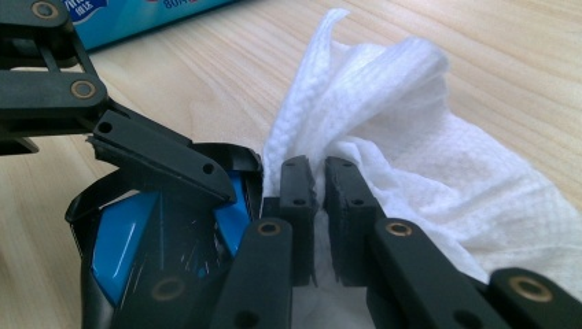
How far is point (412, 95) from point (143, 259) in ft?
0.332

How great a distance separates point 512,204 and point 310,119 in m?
0.067

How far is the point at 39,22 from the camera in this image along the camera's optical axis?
0.258ft

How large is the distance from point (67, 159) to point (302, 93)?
0.140 m

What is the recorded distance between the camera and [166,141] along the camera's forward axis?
8.0cm

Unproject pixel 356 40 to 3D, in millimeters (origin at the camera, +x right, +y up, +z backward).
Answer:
(36, 68, -163)

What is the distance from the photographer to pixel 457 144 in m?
0.100

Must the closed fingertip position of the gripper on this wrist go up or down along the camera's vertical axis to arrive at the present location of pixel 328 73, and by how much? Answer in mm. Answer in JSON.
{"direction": "up", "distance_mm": 39}

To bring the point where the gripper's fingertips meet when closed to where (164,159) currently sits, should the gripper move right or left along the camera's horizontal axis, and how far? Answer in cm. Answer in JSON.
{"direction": "left", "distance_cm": 4.2}

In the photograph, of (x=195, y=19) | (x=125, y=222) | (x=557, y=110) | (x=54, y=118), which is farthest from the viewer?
(x=195, y=19)

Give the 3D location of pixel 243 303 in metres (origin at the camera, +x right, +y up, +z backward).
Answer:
(-0.007, -0.022, -0.047)

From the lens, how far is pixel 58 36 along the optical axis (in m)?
0.082

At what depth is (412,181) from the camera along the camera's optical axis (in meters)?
0.098

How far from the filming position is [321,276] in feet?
0.274

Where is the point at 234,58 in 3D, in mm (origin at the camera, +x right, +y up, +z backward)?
(-33, 62, -174)

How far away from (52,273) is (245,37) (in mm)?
155

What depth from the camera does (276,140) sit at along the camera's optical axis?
98 millimetres

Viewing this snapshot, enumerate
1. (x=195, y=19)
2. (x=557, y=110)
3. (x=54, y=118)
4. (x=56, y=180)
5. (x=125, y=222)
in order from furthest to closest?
(x=195, y=19) → (x=56, y=180) → (x=557, y=110) → (x=125, y=222) → (x=54, y=118)

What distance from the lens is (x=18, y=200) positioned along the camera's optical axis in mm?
153

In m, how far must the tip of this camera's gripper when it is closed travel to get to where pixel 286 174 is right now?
0.028

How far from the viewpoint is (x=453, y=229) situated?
8.9 cm

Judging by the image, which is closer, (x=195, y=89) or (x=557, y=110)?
(x=557, y=110)

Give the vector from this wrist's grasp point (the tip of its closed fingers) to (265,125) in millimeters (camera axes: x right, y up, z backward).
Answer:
(-21, 26, -35)

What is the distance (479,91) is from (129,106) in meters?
0.182

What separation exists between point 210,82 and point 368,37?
9.1 cm

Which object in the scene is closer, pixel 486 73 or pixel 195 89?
pixel 486 73
